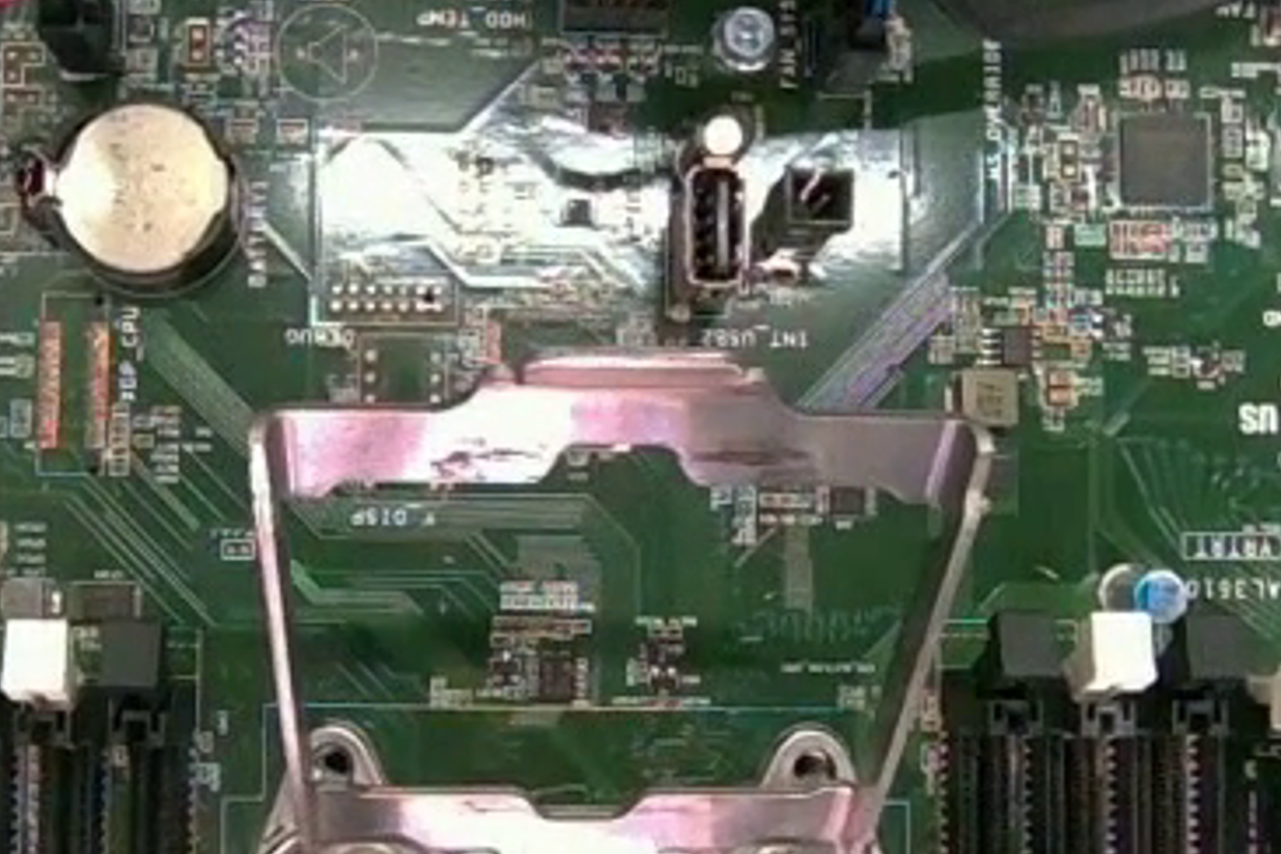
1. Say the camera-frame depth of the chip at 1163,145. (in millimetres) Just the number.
169
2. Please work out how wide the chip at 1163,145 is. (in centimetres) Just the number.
1.1
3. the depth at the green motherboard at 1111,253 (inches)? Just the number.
6.6
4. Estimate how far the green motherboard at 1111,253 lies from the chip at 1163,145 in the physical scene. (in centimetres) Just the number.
1.5
